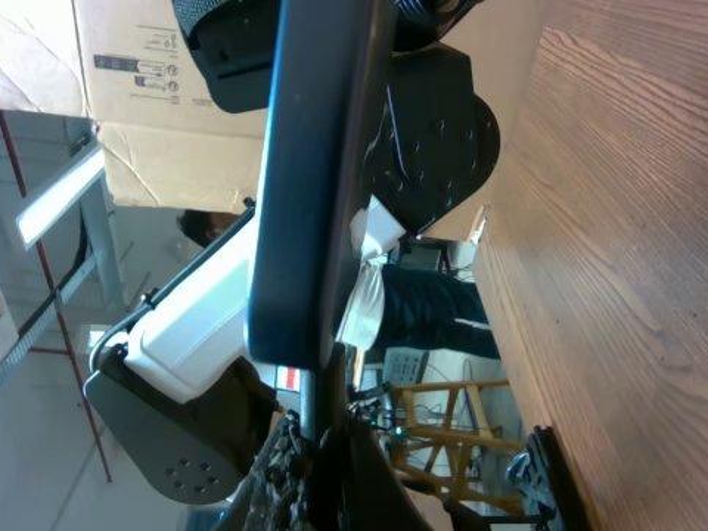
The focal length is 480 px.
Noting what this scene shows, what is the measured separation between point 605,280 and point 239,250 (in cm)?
36.2

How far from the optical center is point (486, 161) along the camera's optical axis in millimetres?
221

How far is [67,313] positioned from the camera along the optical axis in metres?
4.19

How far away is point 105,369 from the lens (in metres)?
0.27

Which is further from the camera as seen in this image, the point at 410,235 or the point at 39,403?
the point at 39,403

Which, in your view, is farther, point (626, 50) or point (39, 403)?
point (39, 403)

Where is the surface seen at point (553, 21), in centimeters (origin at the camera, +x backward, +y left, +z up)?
(-62.8, -26.0, 31.9)

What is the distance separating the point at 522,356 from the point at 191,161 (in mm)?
585

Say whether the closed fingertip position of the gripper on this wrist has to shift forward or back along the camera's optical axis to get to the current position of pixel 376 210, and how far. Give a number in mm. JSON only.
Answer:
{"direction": "forward", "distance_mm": 137}

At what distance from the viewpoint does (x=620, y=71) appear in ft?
1.55

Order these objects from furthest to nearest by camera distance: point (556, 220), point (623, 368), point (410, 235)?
point (556, 220), point (623, 368), point (410, 235)

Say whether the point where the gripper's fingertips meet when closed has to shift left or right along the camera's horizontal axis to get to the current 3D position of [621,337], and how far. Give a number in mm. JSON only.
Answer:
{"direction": "right", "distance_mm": 240}

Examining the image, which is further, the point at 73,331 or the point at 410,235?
the point at 73,331

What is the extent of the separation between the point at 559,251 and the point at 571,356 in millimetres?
120

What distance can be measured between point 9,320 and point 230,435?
12.507 feet

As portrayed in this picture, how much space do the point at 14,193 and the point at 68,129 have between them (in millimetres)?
662

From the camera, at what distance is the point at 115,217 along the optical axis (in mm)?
4622

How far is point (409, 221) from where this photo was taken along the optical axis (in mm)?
235

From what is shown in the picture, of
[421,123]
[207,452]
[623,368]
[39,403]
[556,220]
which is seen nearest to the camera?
[421,123]

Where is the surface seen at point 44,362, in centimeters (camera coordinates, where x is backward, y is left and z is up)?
(-404.3, 269.0, -84.1)

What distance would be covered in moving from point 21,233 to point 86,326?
5.558 ft

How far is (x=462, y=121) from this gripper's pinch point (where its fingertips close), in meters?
0.16

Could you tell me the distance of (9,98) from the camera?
0.75m

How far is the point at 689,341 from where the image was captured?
0.35 metres

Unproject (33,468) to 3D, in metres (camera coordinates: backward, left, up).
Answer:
(-3.956, 2.739, -1.731)

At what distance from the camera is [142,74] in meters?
0.72

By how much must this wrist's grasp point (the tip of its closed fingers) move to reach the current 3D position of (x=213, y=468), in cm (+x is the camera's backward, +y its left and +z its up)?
(-20.8, 8.7, -9.5)
